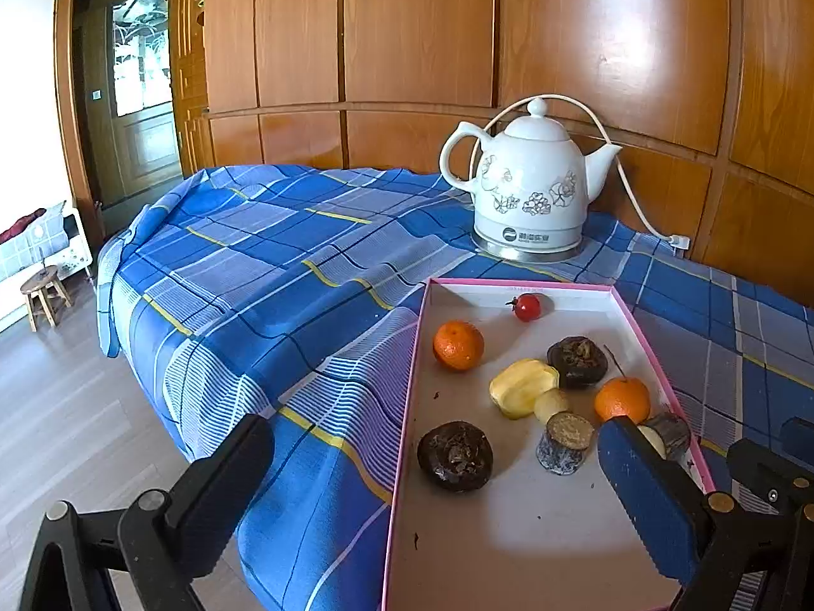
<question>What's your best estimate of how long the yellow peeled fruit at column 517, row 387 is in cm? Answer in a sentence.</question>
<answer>That's around 5 centimetres.</answer>
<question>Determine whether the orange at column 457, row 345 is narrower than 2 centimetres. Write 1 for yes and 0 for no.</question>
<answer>0</answer>
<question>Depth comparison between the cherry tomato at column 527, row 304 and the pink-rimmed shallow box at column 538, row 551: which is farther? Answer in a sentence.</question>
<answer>The cherry tomato is the more distant one.</answer>
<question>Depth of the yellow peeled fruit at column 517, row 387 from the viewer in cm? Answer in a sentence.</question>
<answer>It's roughly 26 centimetres from the lens.</answer>
